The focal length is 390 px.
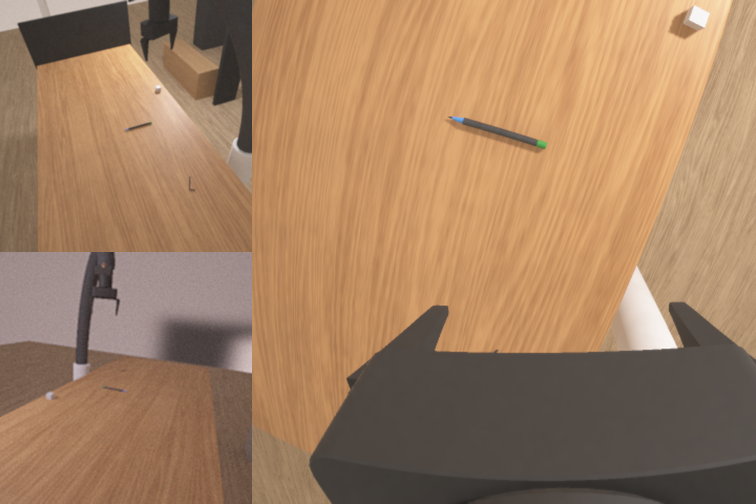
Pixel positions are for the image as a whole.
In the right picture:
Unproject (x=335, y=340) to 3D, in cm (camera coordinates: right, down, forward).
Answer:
(-26.6, 13.6, 56.3)

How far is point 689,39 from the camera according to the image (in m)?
0.36

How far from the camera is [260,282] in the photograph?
546mm

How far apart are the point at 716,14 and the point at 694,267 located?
1.06m

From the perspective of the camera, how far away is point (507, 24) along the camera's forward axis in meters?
0.38

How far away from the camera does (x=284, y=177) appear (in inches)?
18.87

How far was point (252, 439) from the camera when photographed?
6.479ft

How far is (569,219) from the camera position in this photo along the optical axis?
1.488 ft

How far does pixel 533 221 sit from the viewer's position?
0.46 meters

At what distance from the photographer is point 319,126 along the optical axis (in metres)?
0.45

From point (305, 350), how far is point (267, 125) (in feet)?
1.16

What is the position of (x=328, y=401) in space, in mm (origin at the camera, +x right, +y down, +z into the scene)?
(-321, 263, 618)

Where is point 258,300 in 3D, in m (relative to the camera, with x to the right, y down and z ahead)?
(-0.411, 0.079, 0.560)

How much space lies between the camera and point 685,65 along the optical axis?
37.2 cm
